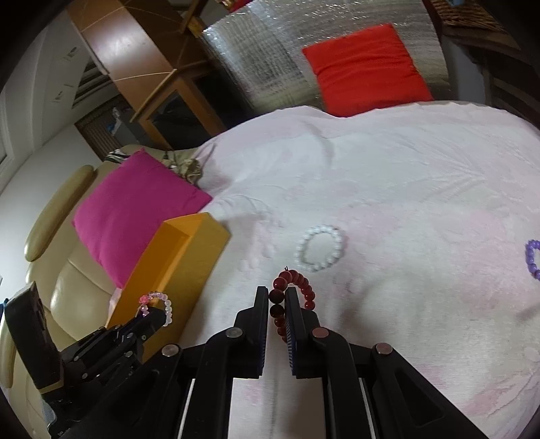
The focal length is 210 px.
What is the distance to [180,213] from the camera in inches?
20.43

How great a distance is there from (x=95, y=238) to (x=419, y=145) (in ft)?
2.64

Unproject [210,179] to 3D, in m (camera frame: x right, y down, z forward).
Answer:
(-0.203, -0.189, 0.634)

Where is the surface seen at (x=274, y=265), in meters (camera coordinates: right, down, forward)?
(0.002, 0.037, 0.278)

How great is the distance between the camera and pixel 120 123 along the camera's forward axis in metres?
2.89

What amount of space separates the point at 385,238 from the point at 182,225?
0.39 meters

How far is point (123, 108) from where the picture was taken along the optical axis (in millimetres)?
2821

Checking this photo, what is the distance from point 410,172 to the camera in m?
0.25

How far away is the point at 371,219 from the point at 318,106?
84.6 cm

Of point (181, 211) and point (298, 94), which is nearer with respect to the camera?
point (181, 211)

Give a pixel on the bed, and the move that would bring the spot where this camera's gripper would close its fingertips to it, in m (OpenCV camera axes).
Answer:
(405, 186), offset (0.179, -0.106, 0.107)

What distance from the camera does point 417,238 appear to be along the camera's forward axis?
0.19 meters

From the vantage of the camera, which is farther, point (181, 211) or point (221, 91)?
point (221, 91)

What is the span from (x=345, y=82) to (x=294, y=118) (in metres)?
0.28

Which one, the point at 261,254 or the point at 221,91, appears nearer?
the point at 261,254

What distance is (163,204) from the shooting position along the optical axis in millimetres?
510

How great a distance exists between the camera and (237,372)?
0.208ft

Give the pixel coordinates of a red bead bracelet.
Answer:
(297,287)

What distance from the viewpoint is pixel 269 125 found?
546 millimetres
